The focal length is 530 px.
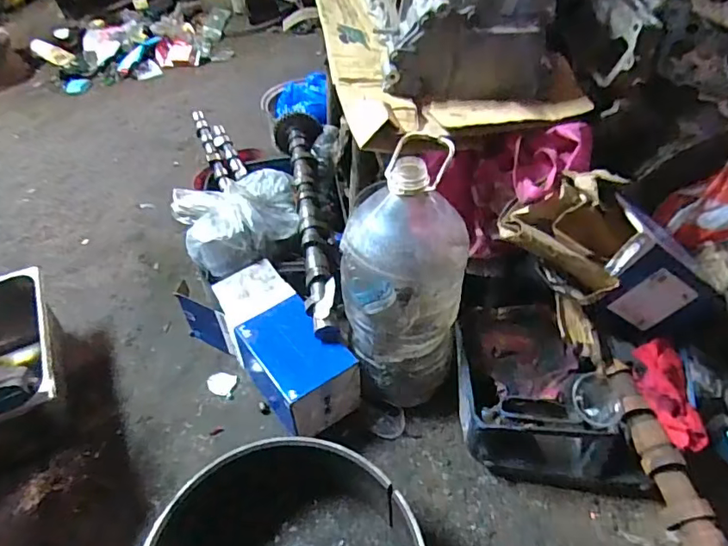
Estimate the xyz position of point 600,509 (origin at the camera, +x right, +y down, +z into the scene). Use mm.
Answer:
(322, 324, 744)

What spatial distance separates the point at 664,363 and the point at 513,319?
7.94 inches

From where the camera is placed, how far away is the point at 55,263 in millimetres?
1157

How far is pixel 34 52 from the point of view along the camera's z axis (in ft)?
6.53

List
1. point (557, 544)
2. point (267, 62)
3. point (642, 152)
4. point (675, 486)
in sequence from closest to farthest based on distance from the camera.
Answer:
point (675, 486) < point (557, 544) < point (642, 152) < point (267, 62)

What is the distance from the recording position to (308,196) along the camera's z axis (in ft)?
3.31

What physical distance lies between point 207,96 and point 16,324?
0.92 metres

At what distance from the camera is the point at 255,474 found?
0.75 m

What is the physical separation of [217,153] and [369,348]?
2.084 ft

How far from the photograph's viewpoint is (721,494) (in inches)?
30.43

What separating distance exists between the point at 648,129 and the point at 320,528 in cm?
73.8

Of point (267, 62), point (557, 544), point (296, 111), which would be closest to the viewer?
point (557, 544)

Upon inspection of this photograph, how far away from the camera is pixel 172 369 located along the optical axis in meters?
0.95

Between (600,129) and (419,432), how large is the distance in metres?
0.52

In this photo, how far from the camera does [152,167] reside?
143.5cm

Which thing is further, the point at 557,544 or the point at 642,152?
the point at 642,152

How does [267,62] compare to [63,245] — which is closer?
[63,245]

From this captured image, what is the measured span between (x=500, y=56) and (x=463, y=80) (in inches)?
2.16

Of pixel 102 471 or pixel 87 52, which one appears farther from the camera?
pixel 87 52

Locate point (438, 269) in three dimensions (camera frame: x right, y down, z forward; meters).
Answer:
(0.092, -0.005, 0.672)

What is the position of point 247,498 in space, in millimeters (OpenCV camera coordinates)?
(-166, 320, 740)

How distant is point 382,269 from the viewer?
672 millimetres

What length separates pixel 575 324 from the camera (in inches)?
28.02
